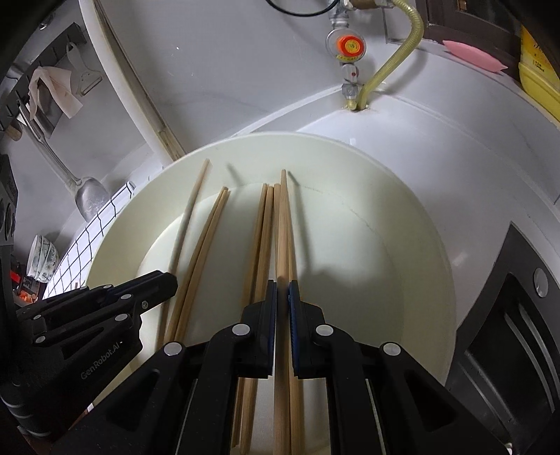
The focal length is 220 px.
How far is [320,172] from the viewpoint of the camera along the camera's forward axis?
0.181 meters

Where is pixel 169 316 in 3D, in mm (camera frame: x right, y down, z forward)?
(-101, 71, 167)

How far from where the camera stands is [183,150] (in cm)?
23.9

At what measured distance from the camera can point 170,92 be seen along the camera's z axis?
0.183 metres

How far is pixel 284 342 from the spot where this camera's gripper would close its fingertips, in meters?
0.029

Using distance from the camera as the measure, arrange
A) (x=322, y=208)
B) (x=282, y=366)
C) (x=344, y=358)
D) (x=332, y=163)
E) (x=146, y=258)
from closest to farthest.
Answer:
(x=344, y=358) < (x=282, y=366) < (x=332, y=163) < (x=322, y=208) < (x=146, y=258)

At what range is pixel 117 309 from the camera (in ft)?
0.286

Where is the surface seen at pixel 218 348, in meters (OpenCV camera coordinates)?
(-0.022, 0.038, 0.066)

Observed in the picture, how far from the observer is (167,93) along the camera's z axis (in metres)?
0.181

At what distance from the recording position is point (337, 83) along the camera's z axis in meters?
0.297

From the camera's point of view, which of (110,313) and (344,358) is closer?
(344,358)

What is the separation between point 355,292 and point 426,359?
74 mm

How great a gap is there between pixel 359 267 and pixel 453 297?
82 mm

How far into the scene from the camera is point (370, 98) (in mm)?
294

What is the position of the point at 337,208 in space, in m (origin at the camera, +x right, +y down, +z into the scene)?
(0.050, -0.026, 0.184)

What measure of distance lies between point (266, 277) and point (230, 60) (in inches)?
10.10

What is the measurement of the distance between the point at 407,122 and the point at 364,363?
1.139ft

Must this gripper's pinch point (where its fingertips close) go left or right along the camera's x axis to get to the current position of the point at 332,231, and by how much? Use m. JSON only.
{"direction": "right", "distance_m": 0.041}

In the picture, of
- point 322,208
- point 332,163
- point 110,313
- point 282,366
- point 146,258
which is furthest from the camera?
point 146,258

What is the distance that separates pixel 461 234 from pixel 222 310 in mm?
243

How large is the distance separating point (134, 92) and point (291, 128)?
0.761ft

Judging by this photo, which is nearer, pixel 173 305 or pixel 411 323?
pixel 411 323

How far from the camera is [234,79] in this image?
21.6 cm

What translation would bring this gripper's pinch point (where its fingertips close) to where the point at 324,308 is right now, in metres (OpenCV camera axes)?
(0.030, 0.013, 0.016)

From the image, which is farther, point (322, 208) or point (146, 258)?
point (146, 258)

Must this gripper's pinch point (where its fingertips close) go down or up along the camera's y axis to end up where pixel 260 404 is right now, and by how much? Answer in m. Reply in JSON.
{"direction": "down", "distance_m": 0.079}

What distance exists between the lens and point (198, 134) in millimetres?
243
